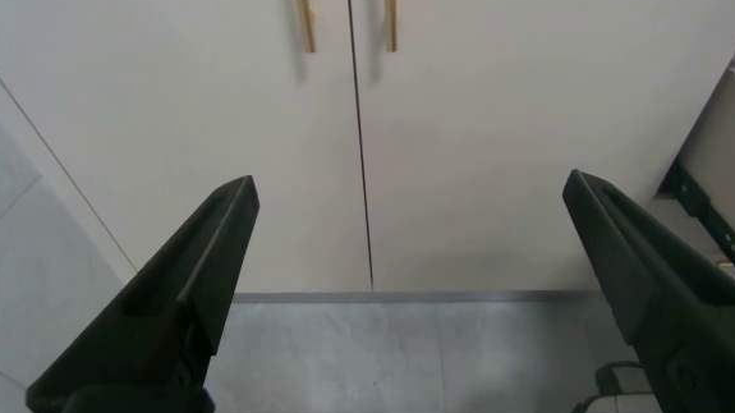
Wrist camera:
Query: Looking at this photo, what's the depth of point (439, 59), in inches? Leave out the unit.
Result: 16.8
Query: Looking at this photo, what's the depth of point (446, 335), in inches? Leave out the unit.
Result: 29.3
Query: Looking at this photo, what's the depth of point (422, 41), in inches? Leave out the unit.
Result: 16.3
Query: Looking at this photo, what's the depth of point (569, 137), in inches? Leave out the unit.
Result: 19.3
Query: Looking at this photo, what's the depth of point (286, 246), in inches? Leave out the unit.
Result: 24.7
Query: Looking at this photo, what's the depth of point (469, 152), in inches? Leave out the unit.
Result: 19.9
